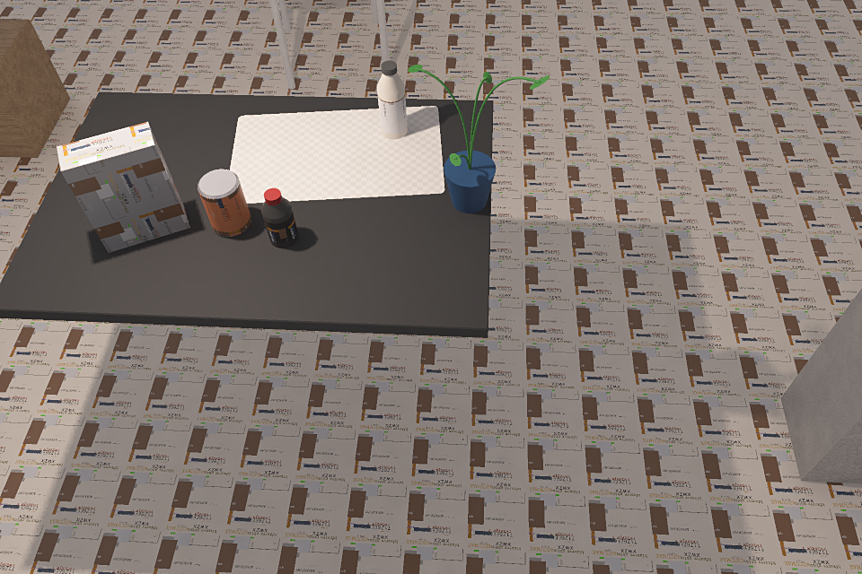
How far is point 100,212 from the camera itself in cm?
129.6

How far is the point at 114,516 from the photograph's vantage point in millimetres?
1915

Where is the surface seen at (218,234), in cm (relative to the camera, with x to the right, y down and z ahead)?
(-39.7, -9.8, 138.8)

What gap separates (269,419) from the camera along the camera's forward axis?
207.0 cm

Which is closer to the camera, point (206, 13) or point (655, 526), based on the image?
point (655, 526)

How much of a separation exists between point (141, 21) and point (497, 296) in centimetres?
211.7

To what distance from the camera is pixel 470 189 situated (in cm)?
134.0

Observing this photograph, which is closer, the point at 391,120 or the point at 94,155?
the point at 94,155

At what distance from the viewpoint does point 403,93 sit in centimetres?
146.4

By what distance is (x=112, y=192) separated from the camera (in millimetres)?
1275

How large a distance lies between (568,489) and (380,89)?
3.700ft

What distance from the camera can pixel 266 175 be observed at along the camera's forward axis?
148.4 centimetres

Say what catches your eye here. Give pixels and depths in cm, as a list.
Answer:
- can [224, 202]: 131.3 cm

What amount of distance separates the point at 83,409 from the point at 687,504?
1666 mm

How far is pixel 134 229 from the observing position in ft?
4.442

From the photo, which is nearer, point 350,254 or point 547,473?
point 350,254

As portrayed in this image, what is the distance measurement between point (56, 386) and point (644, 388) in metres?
1.691

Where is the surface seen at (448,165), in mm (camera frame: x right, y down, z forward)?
(32, -224, 1367)
